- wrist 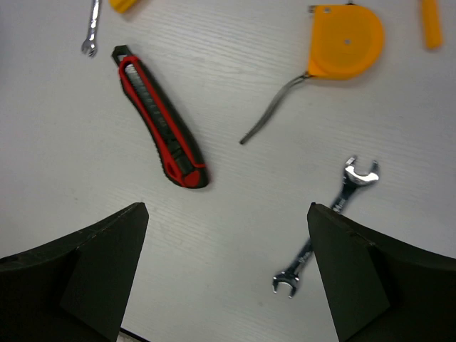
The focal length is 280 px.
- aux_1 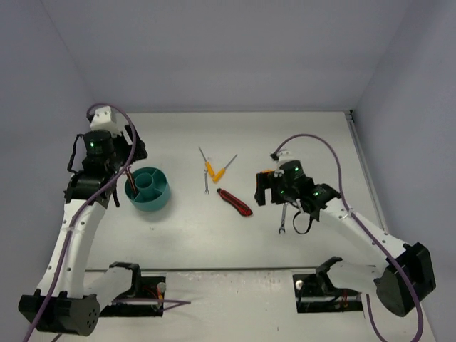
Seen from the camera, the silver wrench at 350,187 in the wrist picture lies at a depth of 244 mm.
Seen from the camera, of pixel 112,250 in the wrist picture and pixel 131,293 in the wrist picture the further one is pixel 131,293 in the wrist picture.
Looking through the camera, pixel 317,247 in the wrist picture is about 132 mm away.
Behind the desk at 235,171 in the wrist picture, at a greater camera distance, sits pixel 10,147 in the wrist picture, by 56 mm.
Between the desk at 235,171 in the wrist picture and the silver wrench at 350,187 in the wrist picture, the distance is 104 mm.
